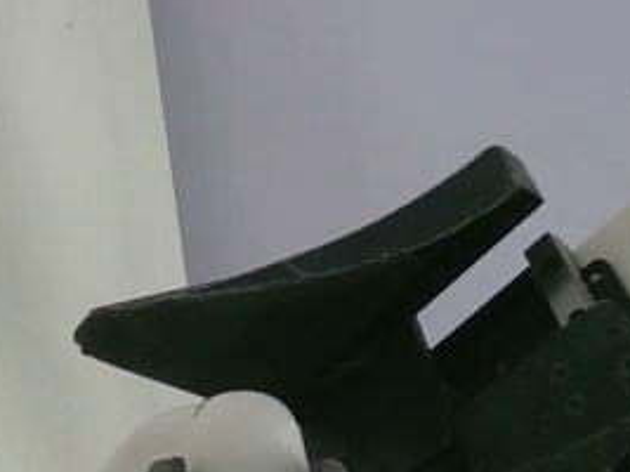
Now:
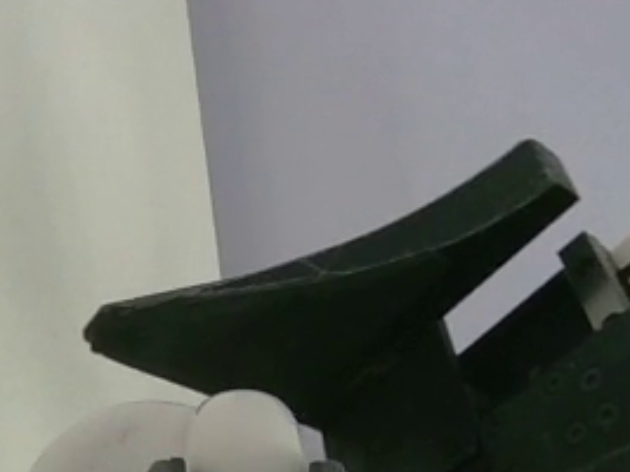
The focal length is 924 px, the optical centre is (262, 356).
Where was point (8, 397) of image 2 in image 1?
out of view
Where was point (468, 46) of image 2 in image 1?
[427, 102]
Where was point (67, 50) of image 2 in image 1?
[48, 111]
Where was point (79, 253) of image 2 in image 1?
[61, 301]
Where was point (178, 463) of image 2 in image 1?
on the gripper
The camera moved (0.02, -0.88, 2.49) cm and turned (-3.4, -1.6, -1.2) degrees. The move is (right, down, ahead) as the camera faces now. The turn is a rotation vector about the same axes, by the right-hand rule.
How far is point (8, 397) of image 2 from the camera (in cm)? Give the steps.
Match in image 1: out of view, so can't triangulate
Depth ~ 39.8 cm
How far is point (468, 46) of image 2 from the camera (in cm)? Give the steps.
Match in image 1: (427, 102)
Lens distortion: small
Without the rotation = (427, 102) rotated by (3.4, 1.6, 1.2) degrees = (463, 44)
Shift in x = 463 - 468 = -5 px, too small to triangulate
Depth ~ 71.2 cm
